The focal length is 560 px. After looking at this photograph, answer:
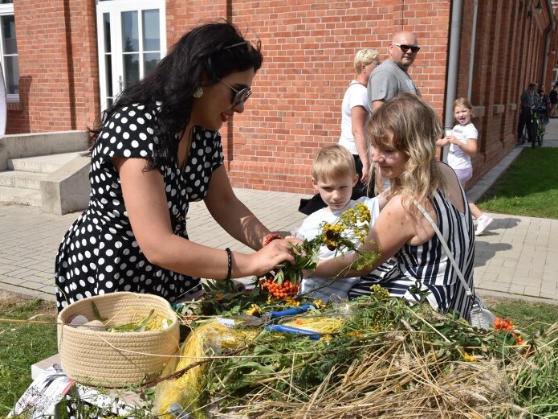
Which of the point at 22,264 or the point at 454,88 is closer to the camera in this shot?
the point at 22,264

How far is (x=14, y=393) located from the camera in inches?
69.8

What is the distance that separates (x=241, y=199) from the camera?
29.4 feet

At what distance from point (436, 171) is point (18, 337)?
3226 millimetres

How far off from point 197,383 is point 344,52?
7701mm

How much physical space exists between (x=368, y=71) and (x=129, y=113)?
13.7 ft

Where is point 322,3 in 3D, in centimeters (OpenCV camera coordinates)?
(65, -310, 852)

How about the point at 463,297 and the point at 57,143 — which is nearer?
the point at 463,297

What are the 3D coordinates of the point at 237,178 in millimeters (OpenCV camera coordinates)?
(-724, -542, 9755)

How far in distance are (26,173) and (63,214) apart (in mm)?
2317

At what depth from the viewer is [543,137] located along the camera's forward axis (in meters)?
21.9

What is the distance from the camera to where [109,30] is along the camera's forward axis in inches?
434

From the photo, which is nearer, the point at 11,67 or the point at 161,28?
the point at 161,28

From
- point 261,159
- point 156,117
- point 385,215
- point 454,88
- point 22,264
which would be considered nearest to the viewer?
point 156,117

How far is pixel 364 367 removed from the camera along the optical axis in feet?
4.83

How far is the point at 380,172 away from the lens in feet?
7.98

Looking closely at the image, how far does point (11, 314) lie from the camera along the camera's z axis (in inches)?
175

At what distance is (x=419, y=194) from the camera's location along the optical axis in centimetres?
228

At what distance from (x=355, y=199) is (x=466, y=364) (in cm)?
327

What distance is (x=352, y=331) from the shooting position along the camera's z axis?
159cm

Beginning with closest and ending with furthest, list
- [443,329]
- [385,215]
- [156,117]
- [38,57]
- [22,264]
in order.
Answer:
[443,329] < [156,117] < [385,215] < [22,264] < [38,57]

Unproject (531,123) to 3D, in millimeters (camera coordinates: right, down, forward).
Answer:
(8508, -2891, 19118)

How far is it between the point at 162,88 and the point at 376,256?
100 centimetres
